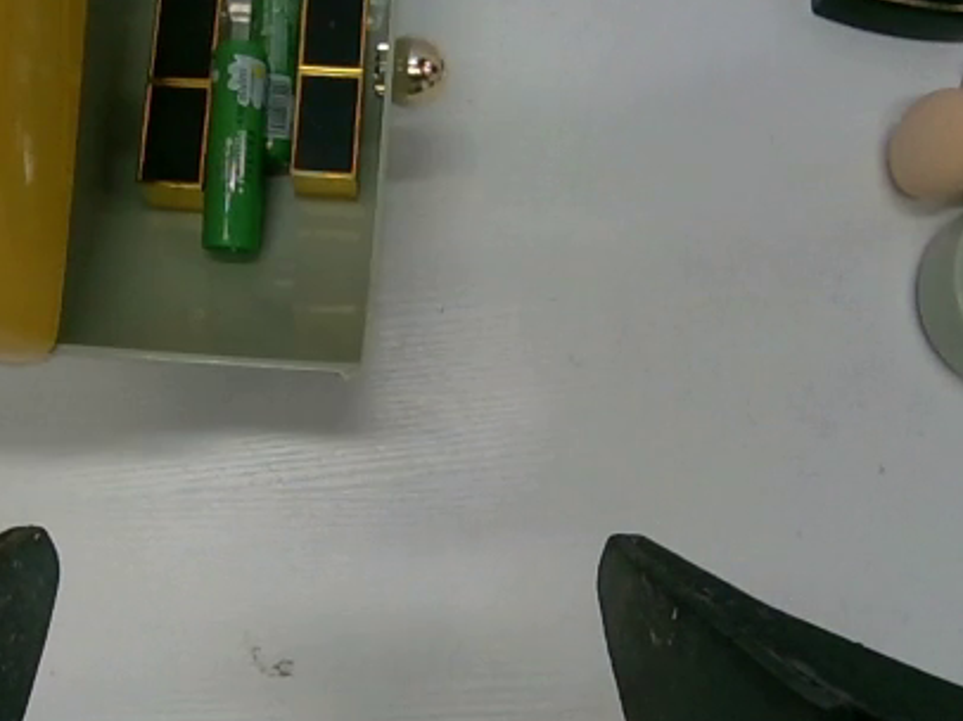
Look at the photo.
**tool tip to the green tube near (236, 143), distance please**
Around 195 millimetres.

